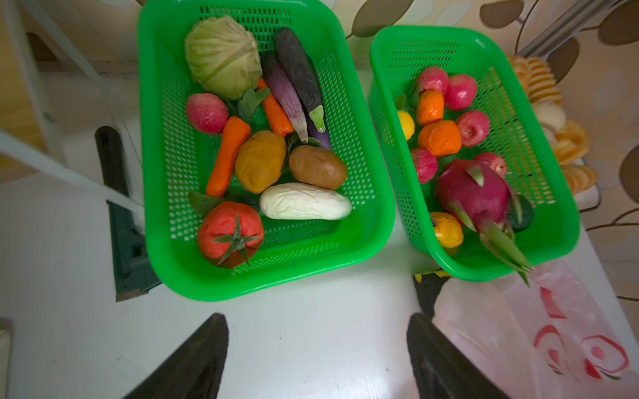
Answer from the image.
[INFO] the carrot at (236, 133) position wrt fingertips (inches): 4.4 left, 1.0 up and 10.1 forward
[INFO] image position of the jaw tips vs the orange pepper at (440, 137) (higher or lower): lower
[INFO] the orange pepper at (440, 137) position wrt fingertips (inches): 7.9 right, 0.4 up and 11.8 forward
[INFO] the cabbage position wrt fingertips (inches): 4.7 left, 4.4 up and 10.7 forward
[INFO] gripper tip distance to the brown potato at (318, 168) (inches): 8.9
